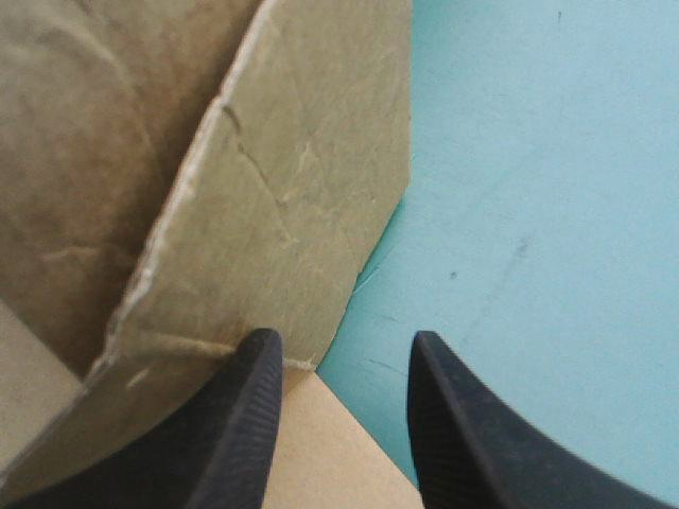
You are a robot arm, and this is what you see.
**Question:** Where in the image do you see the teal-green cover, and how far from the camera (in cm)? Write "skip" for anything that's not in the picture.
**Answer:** x=530, y=159, 27.0 cm

